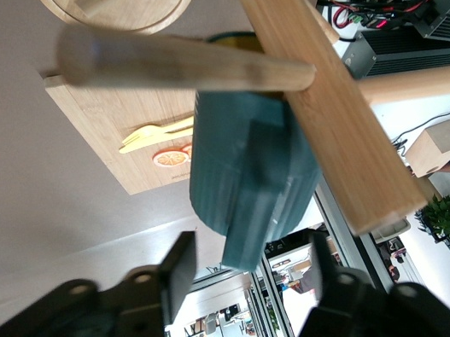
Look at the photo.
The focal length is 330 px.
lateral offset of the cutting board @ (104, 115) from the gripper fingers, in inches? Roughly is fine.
8 inches left
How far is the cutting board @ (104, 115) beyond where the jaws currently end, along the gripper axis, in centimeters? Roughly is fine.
26 centimeters
